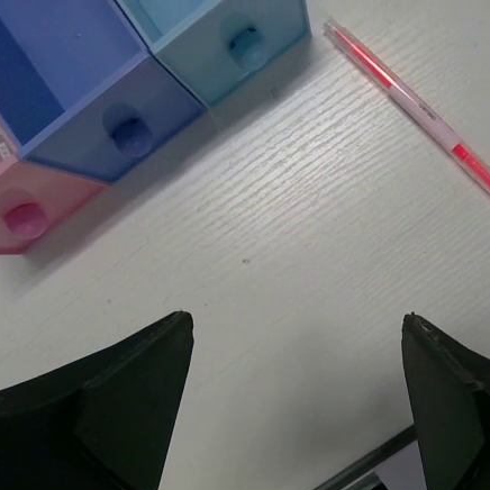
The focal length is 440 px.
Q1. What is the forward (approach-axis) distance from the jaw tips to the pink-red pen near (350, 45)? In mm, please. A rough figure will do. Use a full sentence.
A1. The along-axis distance from the fingertips to the pink-red pen works out to 173 millimeters.

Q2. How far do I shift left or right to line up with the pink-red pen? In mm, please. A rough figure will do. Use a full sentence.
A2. For the fingers to line up with the pink-red pen, the hand should shift 26 millimeters to the right.

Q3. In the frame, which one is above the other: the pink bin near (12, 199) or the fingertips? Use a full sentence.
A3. In the frame, the pink bin near (12, 199) is above the fingertips.

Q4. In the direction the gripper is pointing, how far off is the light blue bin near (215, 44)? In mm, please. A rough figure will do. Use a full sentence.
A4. Measured along the approach axis, the fingertips are short of the light blue bin near (215, 44) by 132 millimeters.

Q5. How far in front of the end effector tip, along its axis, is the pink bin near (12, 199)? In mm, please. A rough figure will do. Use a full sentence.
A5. Along the tool axis, the pink bin near (12, 199) sits beyond the tool tip by 84 millimeters.

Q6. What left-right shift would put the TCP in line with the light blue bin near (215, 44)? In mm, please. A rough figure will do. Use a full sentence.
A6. Laterally, the light blue bin near (215, 44) lies away from the gripper tips by 40 millimeters to the left.

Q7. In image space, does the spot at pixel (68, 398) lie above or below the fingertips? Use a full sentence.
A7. The spot at pixel (68, 398) appears below the fingertips in the picture.

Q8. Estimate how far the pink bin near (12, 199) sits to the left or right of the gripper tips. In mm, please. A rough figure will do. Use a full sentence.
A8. In the left-right direction, the pink bin near (12, 199) is displaced from the claw by 144 millimeters to the left.

